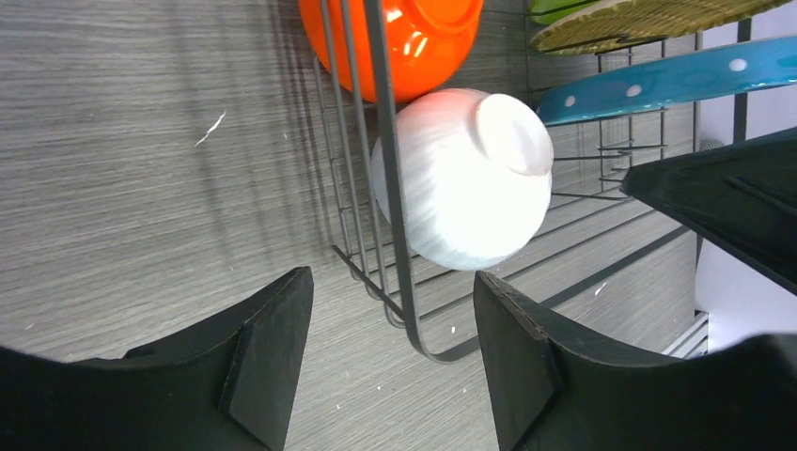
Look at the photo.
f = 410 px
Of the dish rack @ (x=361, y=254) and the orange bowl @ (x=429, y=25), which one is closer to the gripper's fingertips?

the dish rack

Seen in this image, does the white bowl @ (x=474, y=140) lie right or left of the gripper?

right

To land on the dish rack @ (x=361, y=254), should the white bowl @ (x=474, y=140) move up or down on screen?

down

